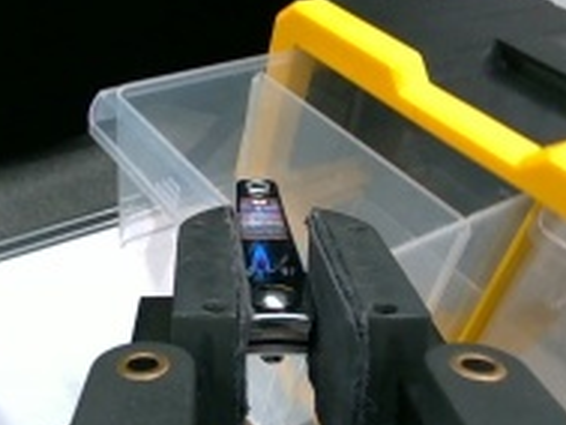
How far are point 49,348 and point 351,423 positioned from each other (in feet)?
1.527

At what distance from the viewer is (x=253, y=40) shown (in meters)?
1.953

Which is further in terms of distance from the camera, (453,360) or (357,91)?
(357,91)

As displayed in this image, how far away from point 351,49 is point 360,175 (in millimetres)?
54

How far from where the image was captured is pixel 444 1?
328 millimetres

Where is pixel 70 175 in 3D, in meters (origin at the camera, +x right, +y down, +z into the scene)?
(-0.593, -0.104, 1.763)

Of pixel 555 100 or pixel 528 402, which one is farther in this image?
pixel 555 100

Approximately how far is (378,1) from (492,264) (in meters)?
0.133

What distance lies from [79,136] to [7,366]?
54.59 inches

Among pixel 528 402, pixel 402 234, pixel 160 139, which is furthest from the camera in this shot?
pixel 402 234

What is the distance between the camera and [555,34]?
0.325 metres

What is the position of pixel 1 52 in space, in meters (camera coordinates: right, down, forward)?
(-0.648, -0.370, 1.444)

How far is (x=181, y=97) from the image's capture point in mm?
266

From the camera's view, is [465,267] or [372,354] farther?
[465,267]

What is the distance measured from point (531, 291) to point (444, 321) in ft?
0.108

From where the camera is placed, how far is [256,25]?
1921 millimetres

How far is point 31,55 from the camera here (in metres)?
1.499

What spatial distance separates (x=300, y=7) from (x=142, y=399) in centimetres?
24.8

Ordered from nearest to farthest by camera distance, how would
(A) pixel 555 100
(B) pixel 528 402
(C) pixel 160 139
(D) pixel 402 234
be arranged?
(B) pixel 528 402 < (C) pixel 160 139 < (D) pixel 402 234 < (A) pixel 555 100

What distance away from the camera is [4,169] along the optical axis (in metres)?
1.710

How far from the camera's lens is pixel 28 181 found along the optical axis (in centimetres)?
170.1

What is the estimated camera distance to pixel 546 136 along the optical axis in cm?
24.3

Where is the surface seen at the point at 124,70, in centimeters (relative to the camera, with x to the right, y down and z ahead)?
(-42.7, -38.1, 171.5)
